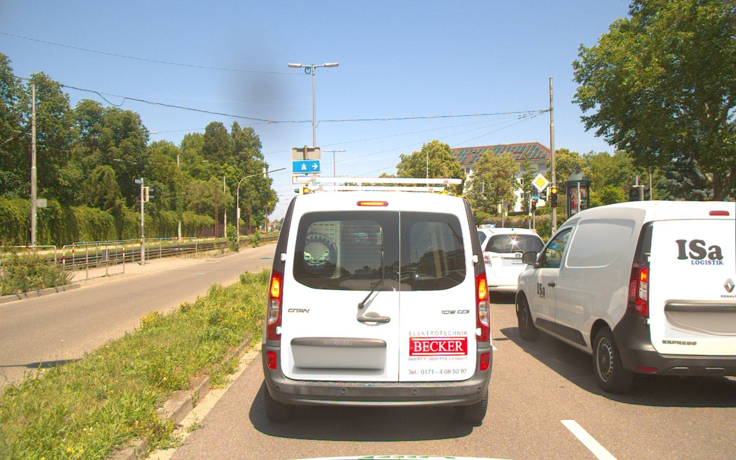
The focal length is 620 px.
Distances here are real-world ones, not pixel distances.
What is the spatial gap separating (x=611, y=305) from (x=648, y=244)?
765mm

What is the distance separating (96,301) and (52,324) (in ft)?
11.1

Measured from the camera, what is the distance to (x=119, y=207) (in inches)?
2209

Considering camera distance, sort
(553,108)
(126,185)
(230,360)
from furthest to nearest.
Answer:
(126,185), (553,108), (230,360)

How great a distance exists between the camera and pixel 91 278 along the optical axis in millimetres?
19629

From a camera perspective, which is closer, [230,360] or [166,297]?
[230,360]

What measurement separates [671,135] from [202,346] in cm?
4411

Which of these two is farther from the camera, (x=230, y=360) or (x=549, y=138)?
(x=549, y=138)

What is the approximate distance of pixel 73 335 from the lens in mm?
9088

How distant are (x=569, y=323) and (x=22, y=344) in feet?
23.4

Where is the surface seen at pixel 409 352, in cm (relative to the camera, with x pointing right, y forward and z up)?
(25, 434, -84)

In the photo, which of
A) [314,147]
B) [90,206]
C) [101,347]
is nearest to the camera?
[101,347]

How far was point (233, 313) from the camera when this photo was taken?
29.0 feet

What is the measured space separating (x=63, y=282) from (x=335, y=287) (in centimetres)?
1413

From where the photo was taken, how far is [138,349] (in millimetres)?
6801

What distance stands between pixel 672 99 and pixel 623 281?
39681 millimetres

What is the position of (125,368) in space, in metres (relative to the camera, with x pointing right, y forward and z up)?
(-2.31, 5.75, -1.26)

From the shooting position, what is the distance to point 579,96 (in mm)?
40475

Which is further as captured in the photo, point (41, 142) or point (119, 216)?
point (119, 216)

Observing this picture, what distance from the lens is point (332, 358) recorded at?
426 centimetres

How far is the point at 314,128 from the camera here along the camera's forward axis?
93.6 feet

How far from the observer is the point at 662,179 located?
5857 cm

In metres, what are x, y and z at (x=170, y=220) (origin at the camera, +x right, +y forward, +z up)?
(-24.26, 73.68, 0.63)
